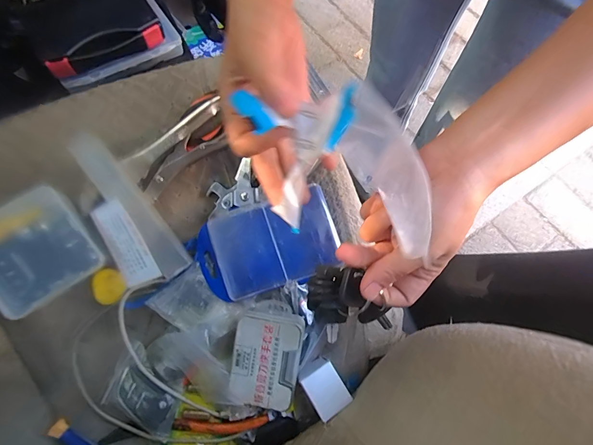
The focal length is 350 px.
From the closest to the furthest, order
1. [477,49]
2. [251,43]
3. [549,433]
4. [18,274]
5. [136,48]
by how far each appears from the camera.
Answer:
[549,433] < [251,43] < [18,274] < [477,49] < [136,48]

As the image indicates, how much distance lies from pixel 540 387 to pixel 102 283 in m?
0.388

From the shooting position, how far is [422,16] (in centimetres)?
48.2

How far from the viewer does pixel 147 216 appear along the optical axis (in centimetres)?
36.2

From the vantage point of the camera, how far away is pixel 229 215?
381 mm

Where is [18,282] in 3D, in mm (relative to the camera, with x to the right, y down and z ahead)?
(-276, 59, 343)

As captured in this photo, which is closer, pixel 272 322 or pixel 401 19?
pixel 272 322

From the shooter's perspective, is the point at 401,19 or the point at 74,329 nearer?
the point at 74,329

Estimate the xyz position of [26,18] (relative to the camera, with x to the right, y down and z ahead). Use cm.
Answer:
(-54.2, -40.9, 69.3)

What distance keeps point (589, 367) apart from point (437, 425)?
0.294ft

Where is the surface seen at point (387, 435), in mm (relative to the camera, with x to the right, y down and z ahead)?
(63, 149, 242)

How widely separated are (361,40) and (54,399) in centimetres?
137.9

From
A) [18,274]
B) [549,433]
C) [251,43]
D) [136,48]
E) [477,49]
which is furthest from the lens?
[136,48]

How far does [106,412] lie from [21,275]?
16.3 cm

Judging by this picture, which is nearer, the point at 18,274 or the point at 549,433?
the point at 549,433

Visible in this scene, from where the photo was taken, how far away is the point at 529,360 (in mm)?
192

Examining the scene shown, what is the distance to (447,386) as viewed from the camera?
8.94 inches

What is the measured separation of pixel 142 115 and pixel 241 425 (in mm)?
368

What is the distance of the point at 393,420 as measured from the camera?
0.813ft

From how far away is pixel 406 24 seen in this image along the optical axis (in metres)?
0.495

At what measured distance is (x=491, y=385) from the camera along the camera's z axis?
19.9 centimetres

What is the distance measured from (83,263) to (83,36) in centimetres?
50.4

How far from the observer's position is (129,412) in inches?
13.60
